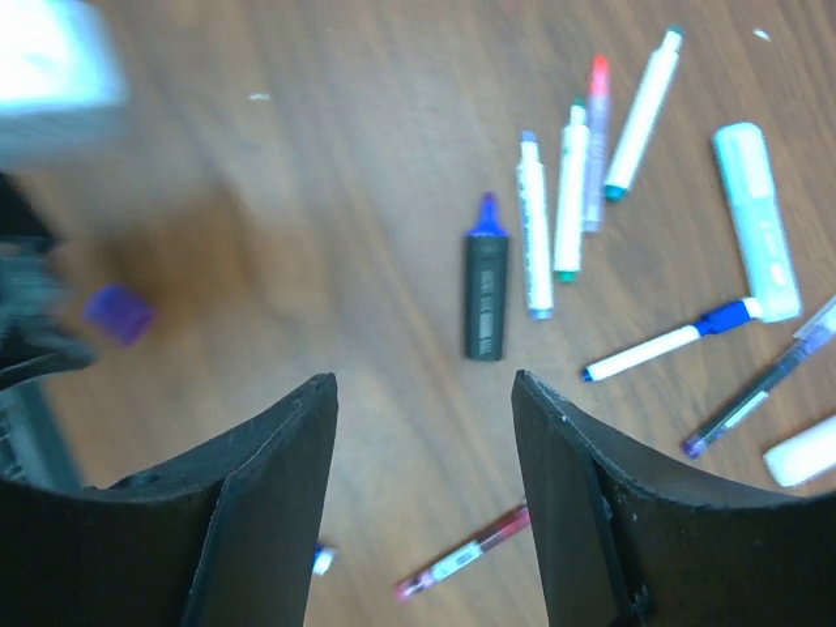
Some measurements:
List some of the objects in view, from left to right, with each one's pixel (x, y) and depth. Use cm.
- purple cube: [118, 311], 30.5 cm
- black marker: [487, 244], 29.7 cm
- red pen: [517, 520], 31.1 cm
- white marker: [530, 171], 30.6 cm
- white marker: [567, 252], 30.3 cm
- purple pen: [598, 101], 30.3 cm
- white marker: [657, 76], 30.3 cm
- white blue marker: [736, 314], 30.1 cm
- light blue highlighter: [741, 152], 29.5 cm
- blue black pen: [749, 397], 30.5 cm
- white marker: [794, 461], 30.2 cm

